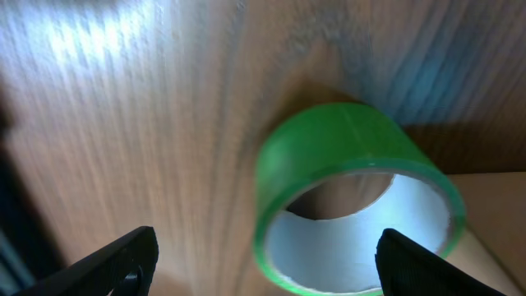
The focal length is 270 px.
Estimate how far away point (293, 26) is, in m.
0.117
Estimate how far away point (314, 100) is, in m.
0.140
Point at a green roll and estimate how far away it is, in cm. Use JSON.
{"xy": [345, 148], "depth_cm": 10.8}
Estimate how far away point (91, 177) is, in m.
0.168
